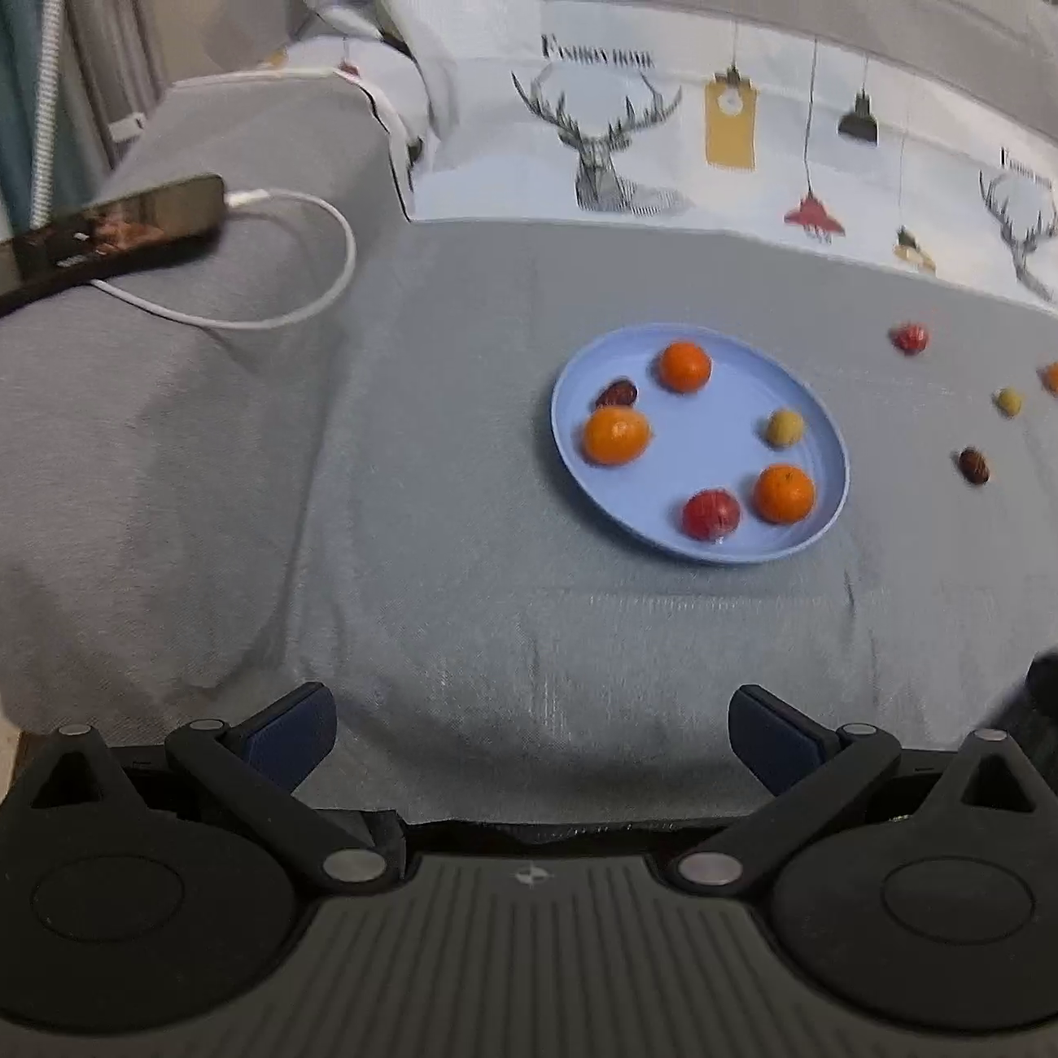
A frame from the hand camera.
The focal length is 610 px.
The width of the red fruit at pixel <710, 516> is 3.5 cm.
The estimated distance from the yellow-green fruit at pixel <787, 427> to the red fruit at pixel <710, 516> is 10.5 cm.
In this image, the depth of the yellow-green fruit at pixel <787, 427> is roughly 37.9 cm.
